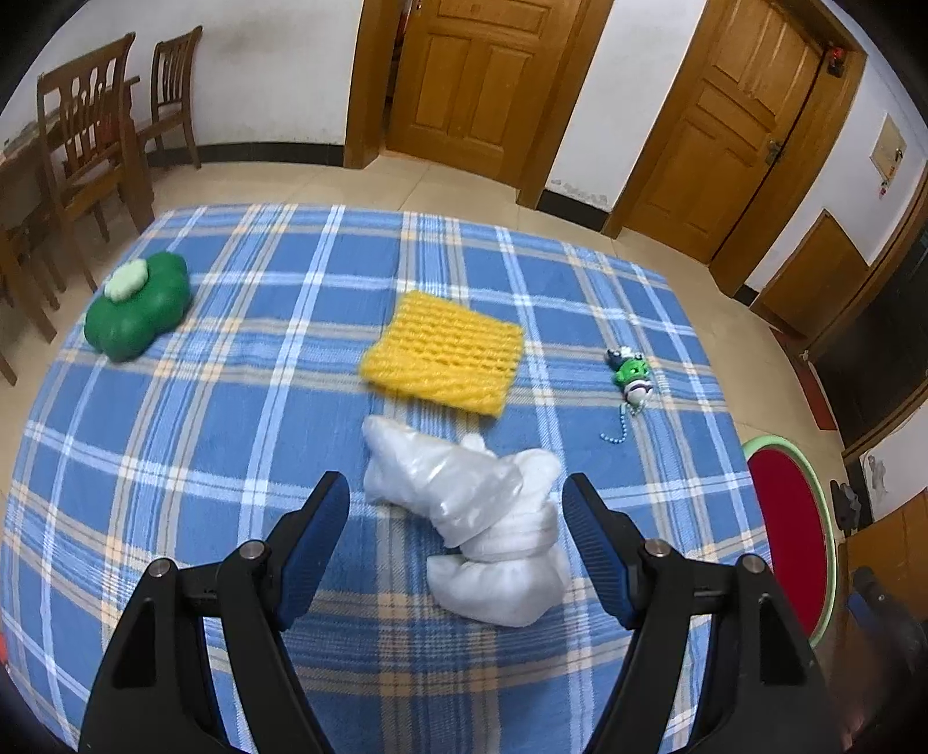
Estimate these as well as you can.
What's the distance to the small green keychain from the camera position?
0.220 m
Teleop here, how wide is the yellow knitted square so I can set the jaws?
0.078 m
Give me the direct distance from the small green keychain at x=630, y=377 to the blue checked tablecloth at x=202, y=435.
0.261 m
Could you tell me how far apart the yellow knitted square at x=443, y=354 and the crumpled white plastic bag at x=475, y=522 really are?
0.101 m
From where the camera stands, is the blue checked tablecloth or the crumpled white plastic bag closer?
the crumpled white plastic bag
